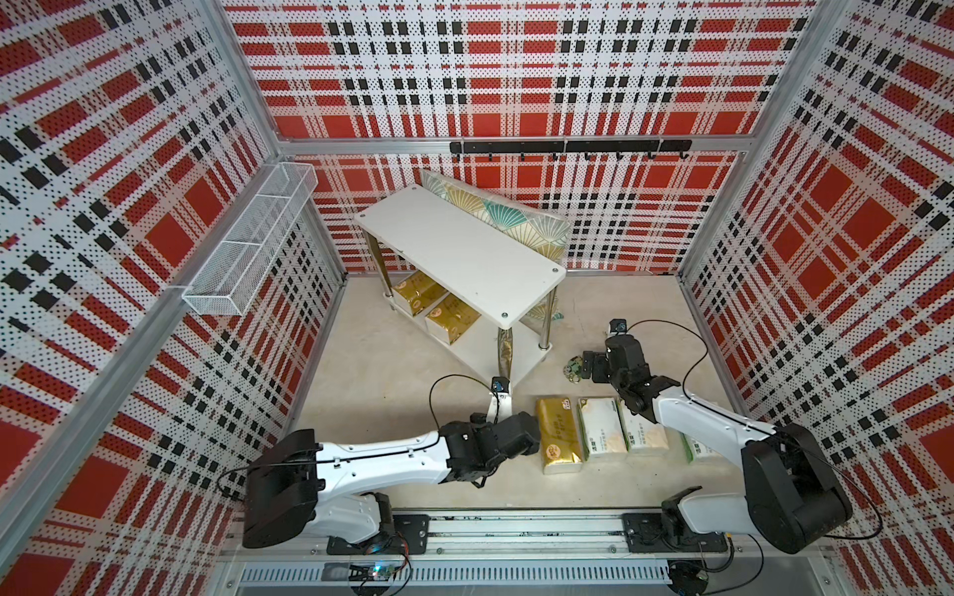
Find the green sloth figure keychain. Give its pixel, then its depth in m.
(573, 370), 0.986 m
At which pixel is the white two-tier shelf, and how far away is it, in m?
(480, 295), 0.719 m
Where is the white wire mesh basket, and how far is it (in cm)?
(225, 283), 69.8 cm
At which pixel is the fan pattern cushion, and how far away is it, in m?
(549, 237), 0.811 m
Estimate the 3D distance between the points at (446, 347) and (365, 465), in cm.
52.2
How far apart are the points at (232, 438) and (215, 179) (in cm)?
53.9
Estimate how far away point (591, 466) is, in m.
0.832
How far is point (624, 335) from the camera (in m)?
0.737
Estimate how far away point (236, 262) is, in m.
0.733
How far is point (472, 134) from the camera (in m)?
0.913
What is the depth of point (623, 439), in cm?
83.6
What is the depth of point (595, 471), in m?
0.833
